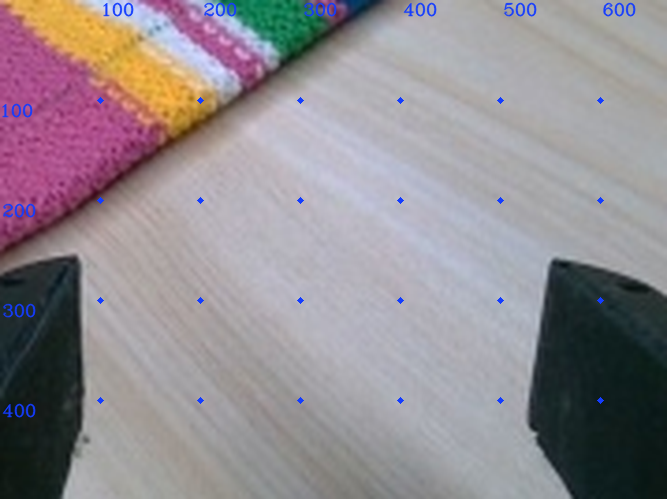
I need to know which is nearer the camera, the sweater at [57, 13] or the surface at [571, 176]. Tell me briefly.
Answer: Going with the surface at [571, 176].
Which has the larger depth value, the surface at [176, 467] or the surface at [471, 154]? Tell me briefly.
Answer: Farther: the surface at [471, 154]
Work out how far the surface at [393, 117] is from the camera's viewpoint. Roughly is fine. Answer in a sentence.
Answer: The surface at [393, 117] sits about 18 cm away.
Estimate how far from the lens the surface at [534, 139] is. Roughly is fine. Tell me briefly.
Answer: Maybe 17 cm.
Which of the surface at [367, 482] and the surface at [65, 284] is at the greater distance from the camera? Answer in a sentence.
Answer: It would be the surface at [367, 482].
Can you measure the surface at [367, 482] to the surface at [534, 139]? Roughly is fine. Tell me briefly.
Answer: roughly 8 cm
